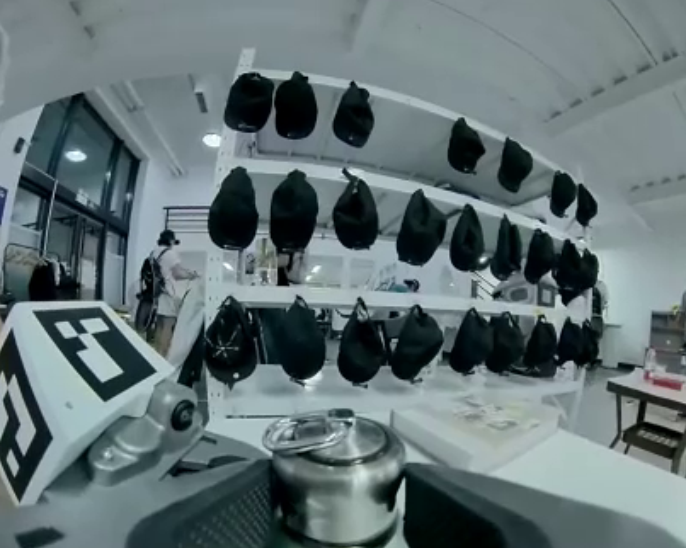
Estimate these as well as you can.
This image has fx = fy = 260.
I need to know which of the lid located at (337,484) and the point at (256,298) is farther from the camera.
point at (256,298)
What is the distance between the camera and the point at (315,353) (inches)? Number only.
28.4
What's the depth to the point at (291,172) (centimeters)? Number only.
80.7
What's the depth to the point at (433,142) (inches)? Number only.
50.0
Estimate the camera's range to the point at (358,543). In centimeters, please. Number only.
5.6
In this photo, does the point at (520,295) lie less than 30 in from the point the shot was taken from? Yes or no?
no
